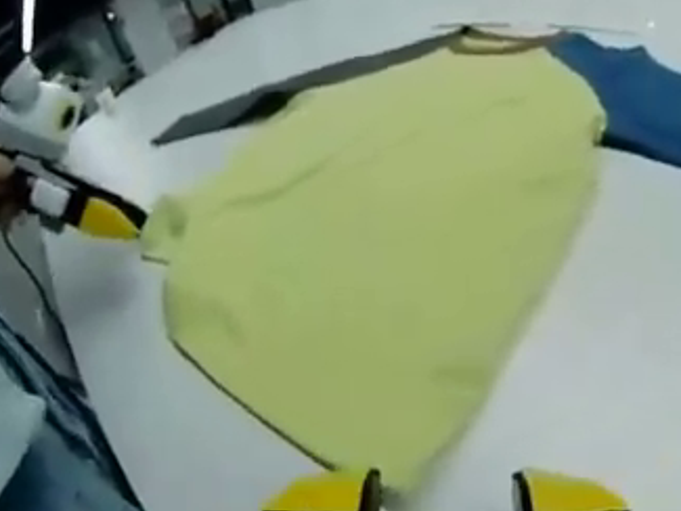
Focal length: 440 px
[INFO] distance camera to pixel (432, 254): 21.9 cm.
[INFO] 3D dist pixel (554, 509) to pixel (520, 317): 10.6 cm.
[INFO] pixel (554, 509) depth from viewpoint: 7.4 cm.
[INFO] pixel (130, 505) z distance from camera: 18.0 cm.
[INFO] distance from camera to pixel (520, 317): 17.1 cm.
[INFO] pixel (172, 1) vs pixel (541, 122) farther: Pixel (172, 1).
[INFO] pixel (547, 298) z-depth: 17.4 cm.
